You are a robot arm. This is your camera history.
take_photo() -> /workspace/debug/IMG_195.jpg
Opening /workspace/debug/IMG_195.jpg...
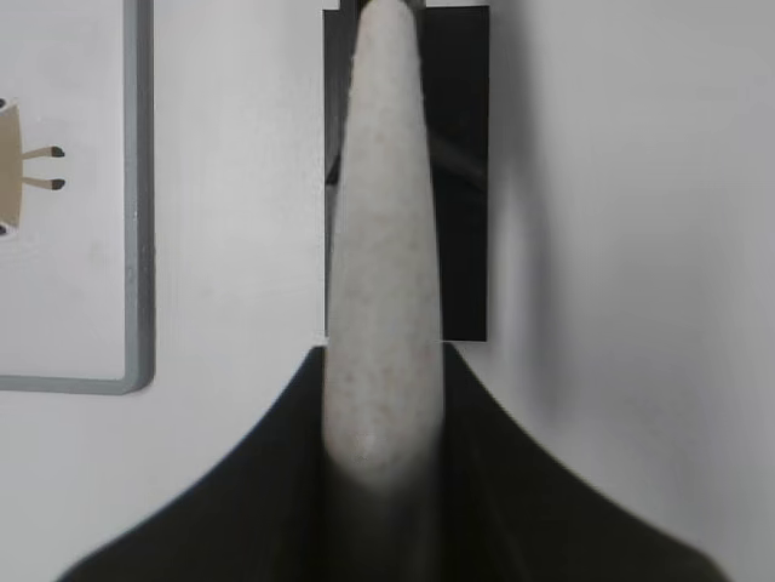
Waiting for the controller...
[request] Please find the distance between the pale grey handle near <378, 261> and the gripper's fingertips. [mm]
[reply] roughly 40 mm
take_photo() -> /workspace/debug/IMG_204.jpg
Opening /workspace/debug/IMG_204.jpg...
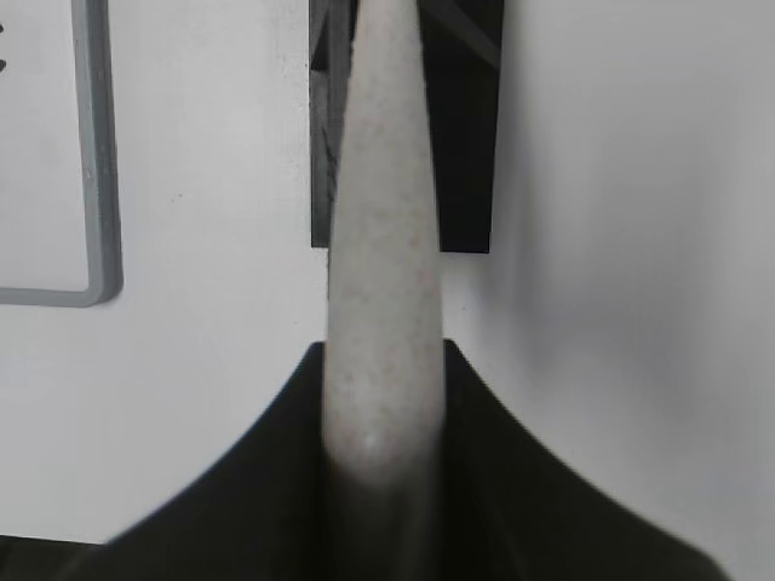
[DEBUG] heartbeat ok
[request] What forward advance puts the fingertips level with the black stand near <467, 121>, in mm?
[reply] roughly 137 mm
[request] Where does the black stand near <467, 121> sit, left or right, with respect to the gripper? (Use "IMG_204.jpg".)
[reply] right
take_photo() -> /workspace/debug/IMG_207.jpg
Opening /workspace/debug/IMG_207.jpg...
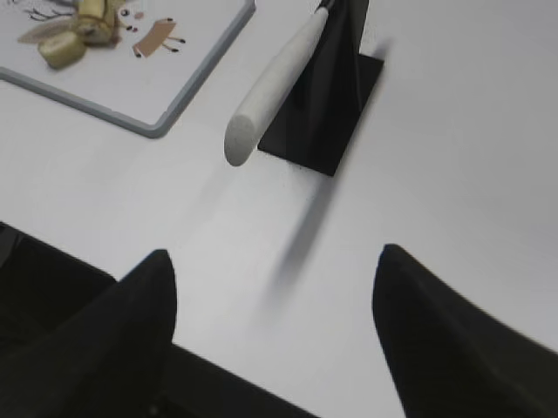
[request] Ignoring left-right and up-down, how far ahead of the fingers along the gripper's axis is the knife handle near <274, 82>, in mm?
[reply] roughly 163 mm
